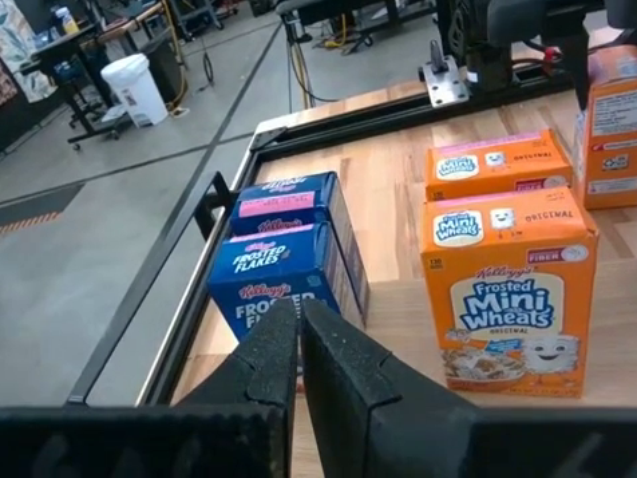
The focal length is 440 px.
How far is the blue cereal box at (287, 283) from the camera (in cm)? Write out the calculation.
Physical size ~ 8.3 cm
Endpoints: (213, 297), (347, 273)
Size in pixels = sqrt((347 - 213)**2 + (297 - 273)**2) = 136 px
Distance from the camera = focal length * physical size / size in pixels = 440 * 8.3 / 136 = 26.9 cm
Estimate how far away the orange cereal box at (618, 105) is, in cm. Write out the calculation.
Physical size ~ 14.0 cm
Endpoints: (601, 208), (628, 46)
Size in pixels = sqrt((628 - 601)**2 + (208 - 46)**2) = 164 px
Distance from the camera = focal length * physical size / size in pixels = 440 * 14.0 / 164 = 37.6 cm
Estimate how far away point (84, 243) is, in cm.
274.0
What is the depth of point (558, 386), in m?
0.25
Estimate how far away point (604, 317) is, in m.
0.28
